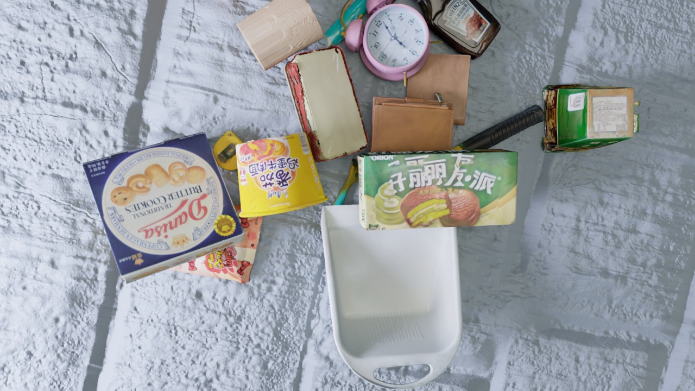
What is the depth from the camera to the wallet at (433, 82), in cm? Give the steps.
Opposite edges: (455, 54), (455, 124)
Physical span parallel to the image plane ≈ 11.6 cm
Span in pixels = 124 - 54 = 70 px
Focal length ≈ 500 px
Distance = focal length · physical span / span in pixels = 500 · 11.6 / 70 = 82.9 cm
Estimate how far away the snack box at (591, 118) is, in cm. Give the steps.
Opposite edges: (544, 117), (639, 117)
Physical span parallel to the image plane ≈ 15.5 cm
Span in pixels = 639 - 544 = 95 px
Distance = focal length · physical span / span in pixels = 500 · 15.5 / 95 = 81.6 cm
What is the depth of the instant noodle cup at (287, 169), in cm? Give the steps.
Opposite edges: (240, 212), (327, 198)
Physical span parallel to the image plane ≈ 13.5 cm
Span in pixels = √((327 - 240)² + (212 - 198)²) = 88 px
Distance = focal length · physical span / span in pixels = 500 · 13.5 / 88 = 76.7 cm
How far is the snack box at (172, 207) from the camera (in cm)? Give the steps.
Opposite edges: (102, 224), (224, 181)
Physical span parallel to the image plane ≈ 19.2 cm
Span in pixels = √((224 - 102)² + (224 - 181)²) = 129 px
Distance = focal length · physical span / span in pixels = 500 · 19.2 / 129 = 74.4 cm
